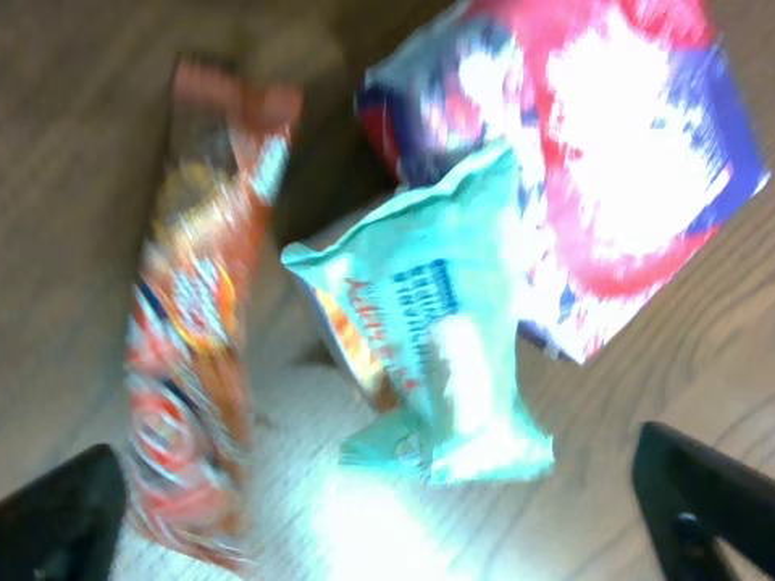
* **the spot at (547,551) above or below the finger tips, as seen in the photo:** below
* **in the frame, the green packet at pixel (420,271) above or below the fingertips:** above
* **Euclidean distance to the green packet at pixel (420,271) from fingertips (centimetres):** 8
